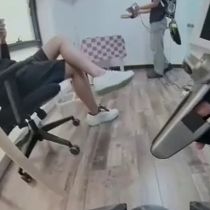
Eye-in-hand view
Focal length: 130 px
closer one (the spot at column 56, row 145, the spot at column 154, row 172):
The spot at column 154, row 172.
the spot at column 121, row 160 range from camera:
75.8 cm.
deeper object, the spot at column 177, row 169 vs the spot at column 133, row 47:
The spot at column 133, row 47.
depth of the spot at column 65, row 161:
88.8 cm.
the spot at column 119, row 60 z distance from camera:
272.3 cm.
